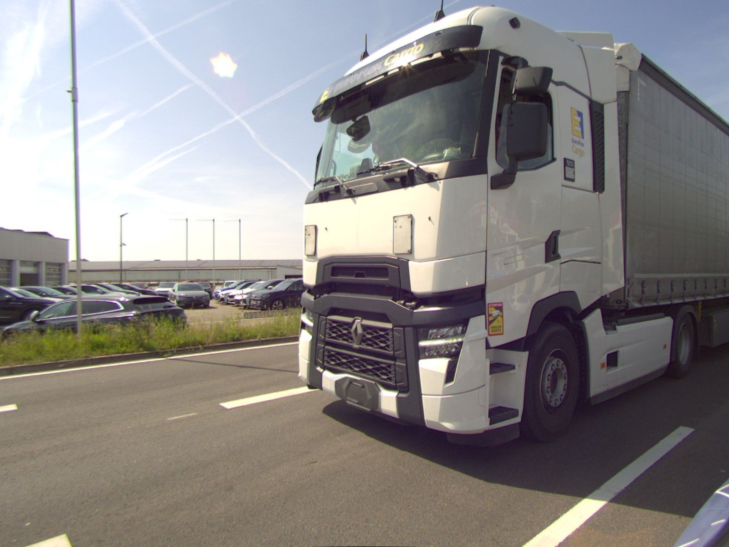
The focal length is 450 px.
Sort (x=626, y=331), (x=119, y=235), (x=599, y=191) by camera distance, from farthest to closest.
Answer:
1. (x=119, y=235)
2. (x=626, y=331)
3. (x=599, y=191)

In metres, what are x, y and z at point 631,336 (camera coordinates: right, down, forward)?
(3.02, 0.68, 5.09)

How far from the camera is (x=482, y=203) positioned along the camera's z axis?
11.2 ft

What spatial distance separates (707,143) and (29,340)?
1113cm

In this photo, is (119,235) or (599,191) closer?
(599,191)

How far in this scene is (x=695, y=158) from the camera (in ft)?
21.1

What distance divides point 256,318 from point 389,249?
269 inches

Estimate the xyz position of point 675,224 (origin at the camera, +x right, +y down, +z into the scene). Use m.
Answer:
(4.10, -0.62, 5.93)

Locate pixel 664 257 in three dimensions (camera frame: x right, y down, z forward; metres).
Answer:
(3.76, -0.20, 5.65)

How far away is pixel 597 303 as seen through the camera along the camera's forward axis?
526cm

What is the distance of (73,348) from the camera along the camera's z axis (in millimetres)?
7520

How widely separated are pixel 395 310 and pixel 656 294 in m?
3.82

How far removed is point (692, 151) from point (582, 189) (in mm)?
3389

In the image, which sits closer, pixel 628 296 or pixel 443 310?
pixel 443 310

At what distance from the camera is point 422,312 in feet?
11.5

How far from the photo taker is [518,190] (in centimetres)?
363

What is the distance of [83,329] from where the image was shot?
7865mm

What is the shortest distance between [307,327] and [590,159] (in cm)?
334

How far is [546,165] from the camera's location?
12.7ft

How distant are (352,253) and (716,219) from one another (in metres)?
6.38

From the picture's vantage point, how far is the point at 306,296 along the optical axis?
483 cm

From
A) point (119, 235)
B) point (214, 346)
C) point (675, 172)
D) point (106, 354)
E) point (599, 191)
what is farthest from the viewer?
point (119, 235)
